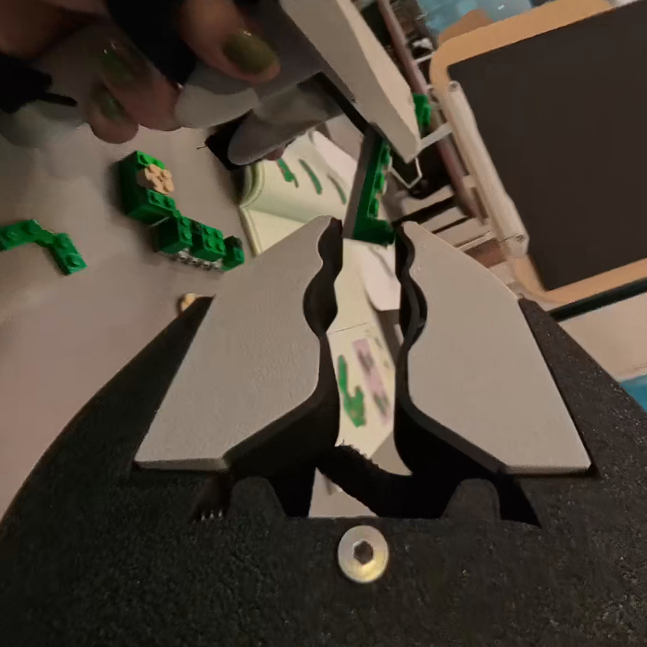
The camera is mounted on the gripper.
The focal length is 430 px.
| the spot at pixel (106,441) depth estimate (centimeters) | 7.3 |
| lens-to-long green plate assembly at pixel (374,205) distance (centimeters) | 12.8 |
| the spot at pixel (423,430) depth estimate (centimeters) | 7.1 |
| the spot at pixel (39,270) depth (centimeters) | 17.1 |
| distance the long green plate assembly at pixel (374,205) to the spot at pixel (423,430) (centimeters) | 7.8 |
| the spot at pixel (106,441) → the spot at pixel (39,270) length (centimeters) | 12.8 |
